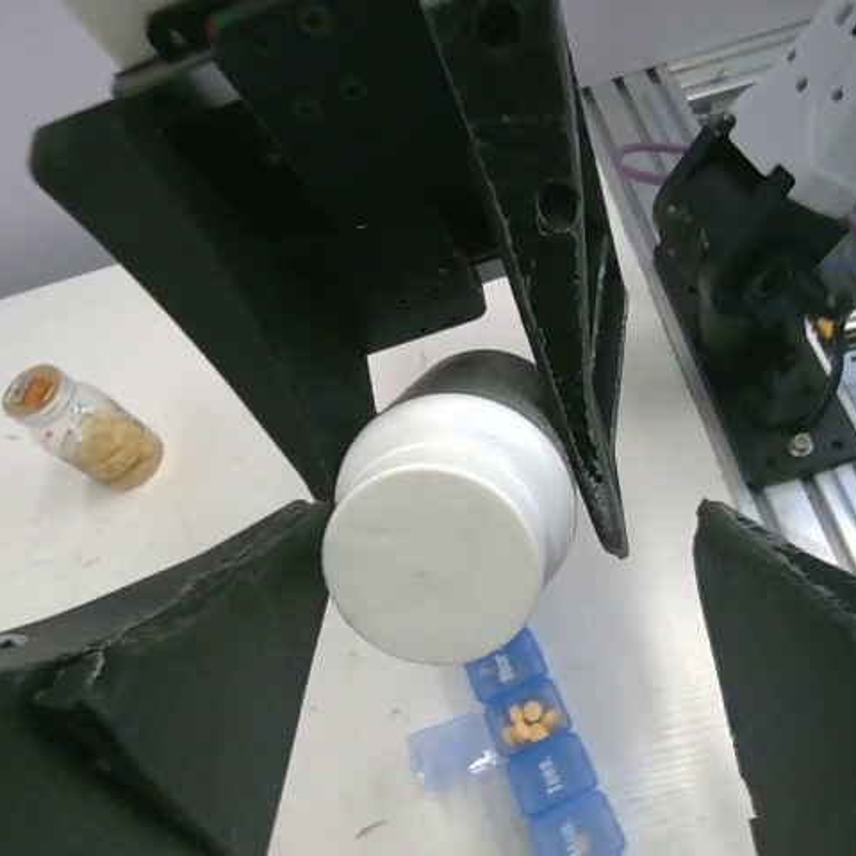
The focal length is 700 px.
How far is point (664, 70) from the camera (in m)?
0.610
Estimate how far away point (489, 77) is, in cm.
11.9
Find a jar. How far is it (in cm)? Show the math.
Pixel: (68, 414)
Edges: (62, 459), (103, 393)
Size in the image = √((103 − 62)² + (459 − 393)²) = 78 px
Physical size ≈ 5.0 cm
Depth = focal length × physical size ÷ size in the image = 700 × 5.0 ÷ 78 = 44.9 cm
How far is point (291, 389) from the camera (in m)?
0.151
